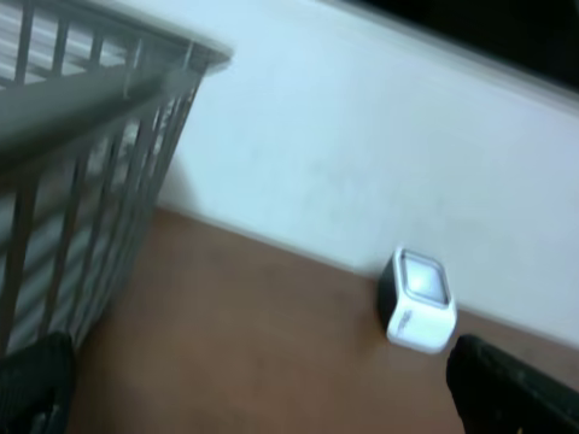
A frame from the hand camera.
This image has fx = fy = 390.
**Which sits closer to the camera, point (x=393, y=382) or point (x=537, y=148), in this frame?**
point (x=393, y=382)

**please estimate depth for point (x=463, y=285)
(in cm) Number only.**
70.7

**What's the range from the camera to point (x=495, y=94)? (in cm) Number only.**
57.9

**What depth does the camera see point (x=337, y=275) at? (in cm) Number only.**
65.7

**Range to point (x=408, y=187)? (in cm) Number only.**
63.5

